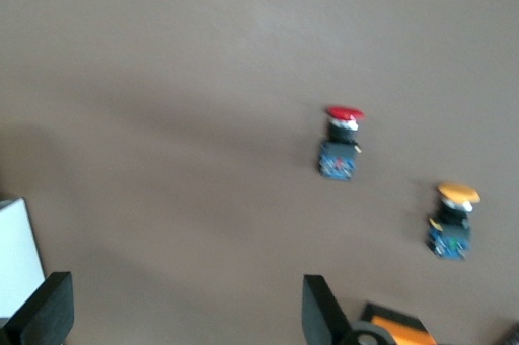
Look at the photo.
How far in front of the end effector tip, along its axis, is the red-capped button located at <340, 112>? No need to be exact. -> ~0.27 metres
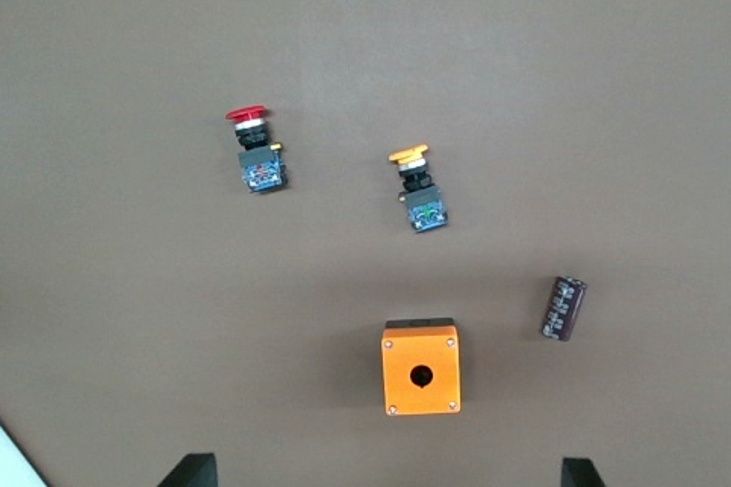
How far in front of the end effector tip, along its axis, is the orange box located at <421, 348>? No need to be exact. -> ~0.39 metres
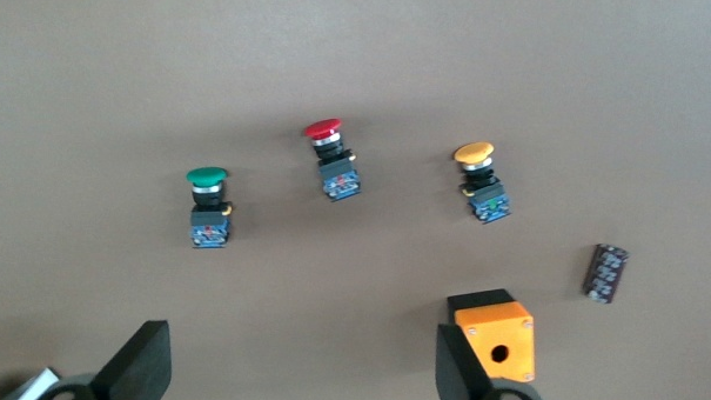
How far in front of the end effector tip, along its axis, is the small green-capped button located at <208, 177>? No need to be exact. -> ~0.29 metres
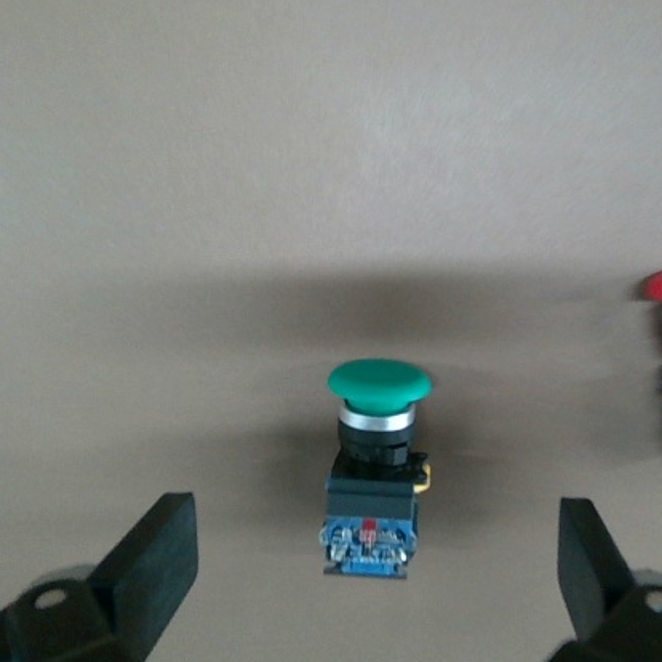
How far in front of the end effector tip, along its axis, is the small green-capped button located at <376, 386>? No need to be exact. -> ~0.07 metres
